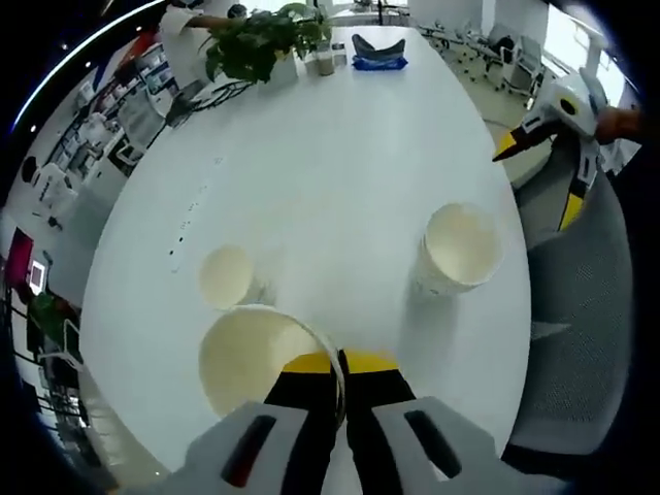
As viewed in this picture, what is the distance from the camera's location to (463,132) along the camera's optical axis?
13.91 inches

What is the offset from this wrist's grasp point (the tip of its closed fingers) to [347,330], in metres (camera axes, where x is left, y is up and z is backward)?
(-0.016, -0.049, -0.120)

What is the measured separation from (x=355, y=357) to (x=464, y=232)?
138 millimetres

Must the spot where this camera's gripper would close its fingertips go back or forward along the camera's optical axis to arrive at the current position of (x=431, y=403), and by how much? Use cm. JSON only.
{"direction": "back", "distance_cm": 7.3}

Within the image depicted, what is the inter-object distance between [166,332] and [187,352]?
0.065 meters

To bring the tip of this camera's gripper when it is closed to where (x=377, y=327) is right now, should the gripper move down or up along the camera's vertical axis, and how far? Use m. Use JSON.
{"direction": "down", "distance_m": 0.045}

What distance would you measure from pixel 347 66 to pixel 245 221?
64.4cm

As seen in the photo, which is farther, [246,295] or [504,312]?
[504,312]

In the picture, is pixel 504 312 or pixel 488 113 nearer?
pixel 504 312

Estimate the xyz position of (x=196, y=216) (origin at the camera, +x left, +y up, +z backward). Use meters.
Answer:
(0.271, 0.059, -0.360)

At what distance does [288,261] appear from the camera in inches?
11.50

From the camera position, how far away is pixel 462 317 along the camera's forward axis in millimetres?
228

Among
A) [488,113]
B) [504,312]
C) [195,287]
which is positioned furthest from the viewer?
[488,113]

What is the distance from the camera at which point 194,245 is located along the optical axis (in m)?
0.332

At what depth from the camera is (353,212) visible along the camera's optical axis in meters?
0.308

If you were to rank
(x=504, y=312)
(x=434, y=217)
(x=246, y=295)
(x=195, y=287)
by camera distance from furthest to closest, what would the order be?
(x=195, y=287), (x=504, y=312), (x=246, y=295), (x=434, y=217)

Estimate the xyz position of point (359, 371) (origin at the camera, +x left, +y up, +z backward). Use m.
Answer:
(-0.010, -0.054, -0.082)

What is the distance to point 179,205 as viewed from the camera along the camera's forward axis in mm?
385

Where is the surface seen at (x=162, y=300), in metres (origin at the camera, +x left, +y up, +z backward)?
(0.318, -0.100, -0.298)

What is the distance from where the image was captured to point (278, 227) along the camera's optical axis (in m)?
0.317

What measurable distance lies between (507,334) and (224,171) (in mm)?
573

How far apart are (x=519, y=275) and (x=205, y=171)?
630mm

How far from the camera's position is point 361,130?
384 mm

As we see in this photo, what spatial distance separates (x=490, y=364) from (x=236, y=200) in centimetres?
46.8

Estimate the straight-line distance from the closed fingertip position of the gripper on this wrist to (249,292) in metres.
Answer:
0.109

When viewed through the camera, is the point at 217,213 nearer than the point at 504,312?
No

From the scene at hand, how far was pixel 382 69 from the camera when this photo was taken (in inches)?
20.08
